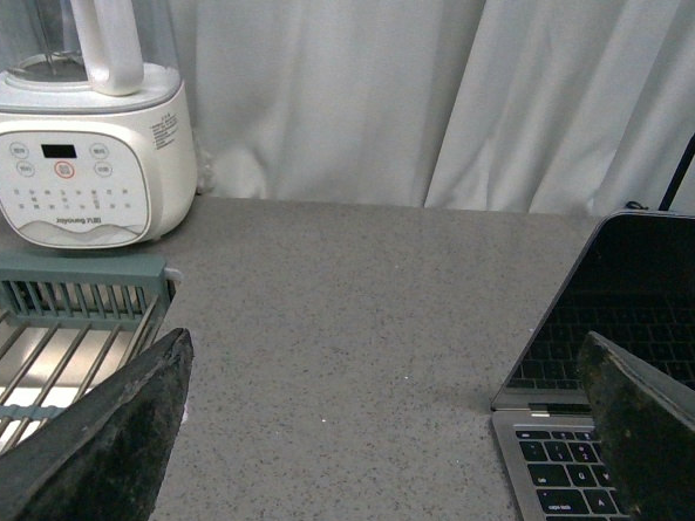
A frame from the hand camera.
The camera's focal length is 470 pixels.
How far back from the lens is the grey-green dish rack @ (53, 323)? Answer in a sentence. Looking through the camera, the grey-green dish rack @ (53, 323) is about 55.0 centimeters away.
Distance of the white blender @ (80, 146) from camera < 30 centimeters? no
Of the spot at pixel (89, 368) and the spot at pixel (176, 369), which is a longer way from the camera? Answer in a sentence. Ranking the spot at pixel (89, 368) and the spot at pixel (176, 369) by depth, the farther comes out as the spot at pixel (89, 368).
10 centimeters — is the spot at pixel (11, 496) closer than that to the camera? yes
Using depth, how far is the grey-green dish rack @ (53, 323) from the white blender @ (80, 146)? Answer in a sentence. The straight-line distance between the grey-green dish rack @ (53, 323) and the white blender @ (80, 146) is 23.1 centimeters.
